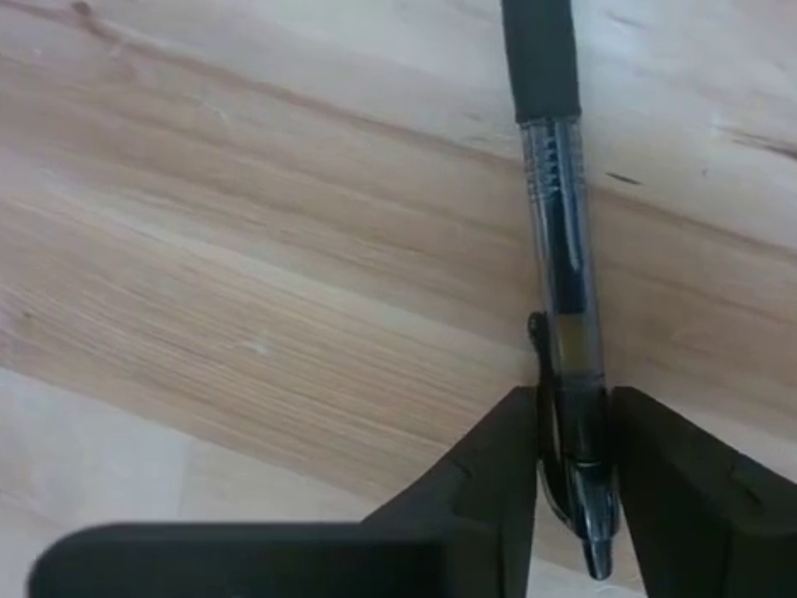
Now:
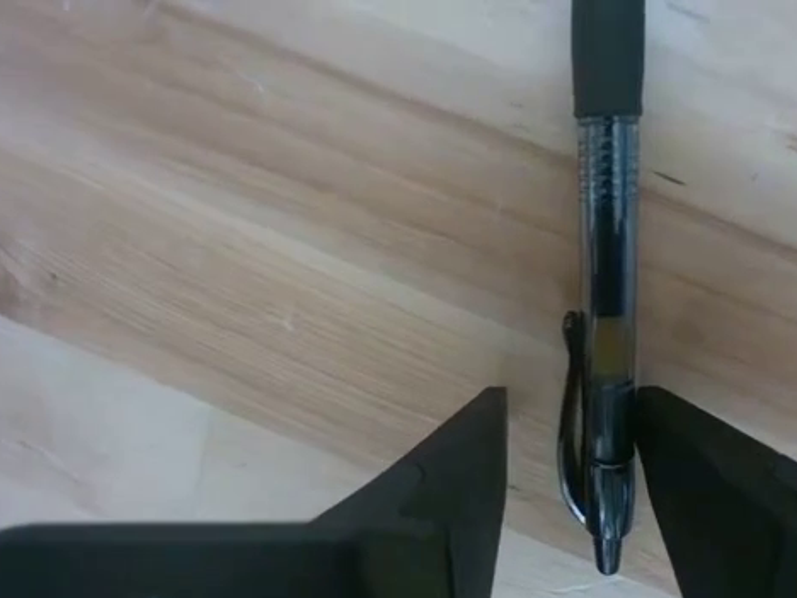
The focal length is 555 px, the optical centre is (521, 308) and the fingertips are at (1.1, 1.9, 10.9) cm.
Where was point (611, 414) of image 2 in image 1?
[583, 411]
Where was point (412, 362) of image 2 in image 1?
[385, 376]
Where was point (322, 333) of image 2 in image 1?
[295, 353]
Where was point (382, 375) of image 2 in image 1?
[357, 392]
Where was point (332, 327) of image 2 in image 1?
[305, 347]
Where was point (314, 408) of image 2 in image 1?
[292, 430]
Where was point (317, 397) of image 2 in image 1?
[295, 420]
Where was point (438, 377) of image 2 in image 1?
[413, 389]
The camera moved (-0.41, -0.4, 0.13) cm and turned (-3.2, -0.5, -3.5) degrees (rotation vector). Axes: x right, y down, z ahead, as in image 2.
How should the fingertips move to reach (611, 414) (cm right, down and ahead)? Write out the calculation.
Same point in image 1: (583, 411)
Lens distortion: small
With the camera's turn undone = (583, 411) rotated by (3.2, 0.5, 3.5) degrees = (582, 383)
Disparity in y = 383 - 414 = -31 px
Pixels from centre = 383 - 308 = 75 px
Depth = (focal length * move down - pixels from centre * move ahead) / disparity = (555 * (-0.4) - 75 * 0.13) / (-31) = (-222 - 9.75) / (-31) = -231.75 / (-31) = 7.5 cm
Right of the camera = (x - centre x) * depth / focal length = (611 - 521) * 7.5 / 555 = 1.2 cm
Down from the camera = (y - centre y) * depth / focal length = (414 - 308) * 7.5 / 555 = 1.4 cm
Offset = (right, down, depth) - fingertips = (1.2, 1.4, 7.5) - (1.1, 1.9, 10.9) = (0.1, -0.5, -3.4) cm
Between the fingers? maybe
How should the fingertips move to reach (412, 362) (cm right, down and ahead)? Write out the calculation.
Same point in image 1: (385, 376)
Lens distortion: small
With the camera's turn undone = (385, 376) rotated by (3.2, 0.5, 3.5) degrees = (388, 336)
Disparity in y = 336 - 362 = -26 px
Pixels from centre = 336 - 308 = 28 px
Depth = (focal length * move down - pixels from centre * move ahead) / disparity = (555 * (-0.4) - 28 * 0.13) / (-26) = (-222 - 3.64) / (-26) = -225.64 / (-26) = 8.7 cm
Right of the camera = (x - centre x) * depth / focal length = (412 - 521) * 8.7 / 555 = -1.7 cm
Down from the camera = (y - centre y) * depth / focal length = (362 - 308) * 8.7 / 555 = 0.8 cm
Offset = (right, down, depth) - fingertips = (-1.7, 0.8, 8.7) - (1.1, 1.9, 10.9) = (-2.8, -1.1, -2.2) cm
Between the fingers? maybe
